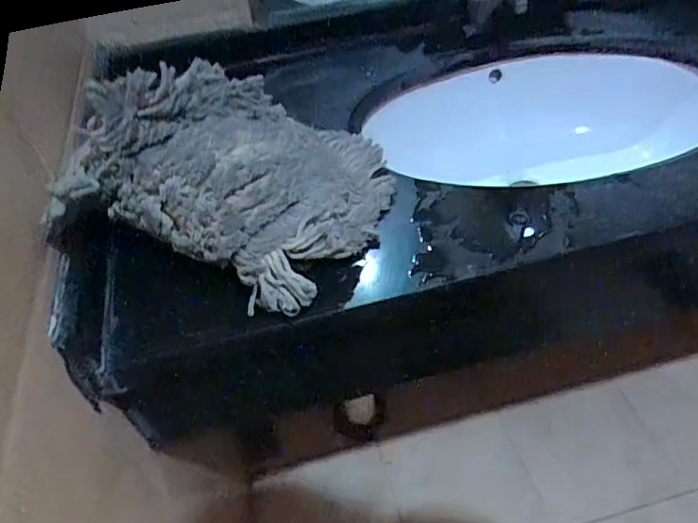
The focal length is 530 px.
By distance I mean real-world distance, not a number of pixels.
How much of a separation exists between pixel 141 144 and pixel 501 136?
80.3 centimetres

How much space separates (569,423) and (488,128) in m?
0.700

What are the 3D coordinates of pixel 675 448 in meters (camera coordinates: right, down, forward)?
(0.732, 0.420, 1.199)

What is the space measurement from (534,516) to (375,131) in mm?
859

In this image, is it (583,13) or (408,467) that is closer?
(583,13)

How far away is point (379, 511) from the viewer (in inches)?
44.35

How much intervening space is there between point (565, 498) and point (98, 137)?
3.735ft

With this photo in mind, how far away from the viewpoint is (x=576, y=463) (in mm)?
1181

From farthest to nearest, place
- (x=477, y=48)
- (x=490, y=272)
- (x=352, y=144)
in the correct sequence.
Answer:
(x=477, y=48)
(x=352, y=144)
(x=490, y=272)

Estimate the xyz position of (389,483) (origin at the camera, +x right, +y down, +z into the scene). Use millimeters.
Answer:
(88, 481, 1158)

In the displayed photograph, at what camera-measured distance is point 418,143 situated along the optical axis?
1.119m

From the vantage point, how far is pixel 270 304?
19.07 inches

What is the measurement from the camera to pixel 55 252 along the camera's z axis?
1.617 ft

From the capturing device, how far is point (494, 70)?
846 mm

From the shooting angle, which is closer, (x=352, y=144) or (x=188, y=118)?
(x=188, y=118)

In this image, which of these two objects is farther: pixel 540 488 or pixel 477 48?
pixel 540 488

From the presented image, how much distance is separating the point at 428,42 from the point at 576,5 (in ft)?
0.733

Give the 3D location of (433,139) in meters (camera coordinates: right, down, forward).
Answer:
(0.173, -0.250, 1.091)

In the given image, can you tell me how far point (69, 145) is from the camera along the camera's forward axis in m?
0.440

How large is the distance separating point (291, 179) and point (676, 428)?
3.851 ft

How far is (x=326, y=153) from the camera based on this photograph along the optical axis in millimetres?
612

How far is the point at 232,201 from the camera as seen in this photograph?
1.535 feet

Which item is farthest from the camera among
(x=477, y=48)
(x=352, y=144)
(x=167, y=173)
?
(x=477, y=48)
